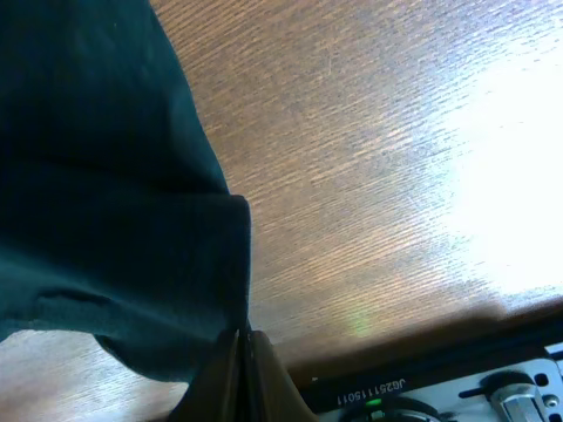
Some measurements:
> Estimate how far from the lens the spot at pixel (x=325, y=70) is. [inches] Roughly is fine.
About 7 inches.
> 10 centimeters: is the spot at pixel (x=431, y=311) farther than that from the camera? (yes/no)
Yes.
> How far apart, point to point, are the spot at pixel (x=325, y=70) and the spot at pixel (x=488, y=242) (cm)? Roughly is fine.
About 13 centimeters.
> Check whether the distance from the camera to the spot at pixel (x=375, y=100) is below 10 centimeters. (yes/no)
No.
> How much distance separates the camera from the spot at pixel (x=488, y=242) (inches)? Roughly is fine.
About 9 inches.
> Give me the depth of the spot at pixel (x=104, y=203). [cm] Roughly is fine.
About 21 centimeters.
